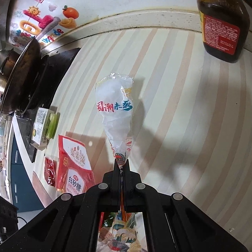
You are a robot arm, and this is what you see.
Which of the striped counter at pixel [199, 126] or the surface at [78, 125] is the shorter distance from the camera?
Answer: the striped counter at pixel [199, 126]
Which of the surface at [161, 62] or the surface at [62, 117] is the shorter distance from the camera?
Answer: the surface at [161, 62]
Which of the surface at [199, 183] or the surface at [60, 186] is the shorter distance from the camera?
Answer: the surface at [199, 183]
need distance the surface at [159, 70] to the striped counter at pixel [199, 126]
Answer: 4.1 inches
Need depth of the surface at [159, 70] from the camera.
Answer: 6.6 inches
